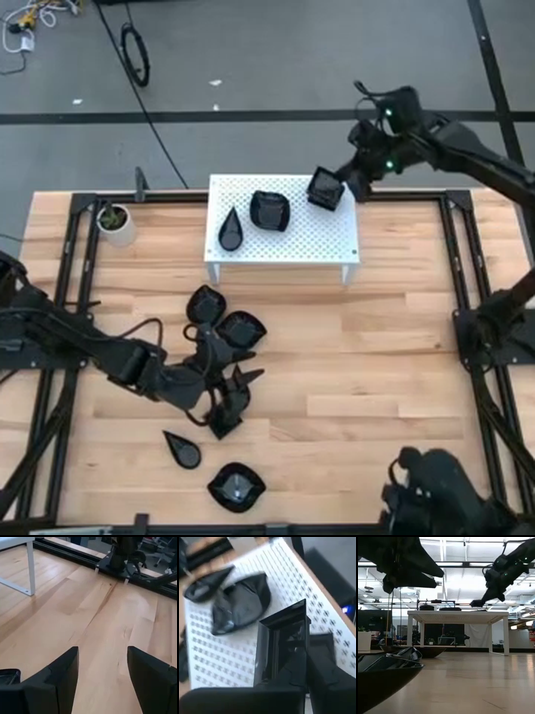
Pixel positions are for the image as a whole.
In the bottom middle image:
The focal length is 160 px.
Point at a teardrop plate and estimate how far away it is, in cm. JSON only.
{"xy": [208, 584], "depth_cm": 26.4}
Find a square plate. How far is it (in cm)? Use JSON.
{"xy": [282, 642], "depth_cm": 14.1}
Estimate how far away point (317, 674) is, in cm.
7.4
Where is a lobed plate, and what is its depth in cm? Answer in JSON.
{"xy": [240, 601], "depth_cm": 22.2}
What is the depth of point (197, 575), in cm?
54.4
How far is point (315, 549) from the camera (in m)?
0.970
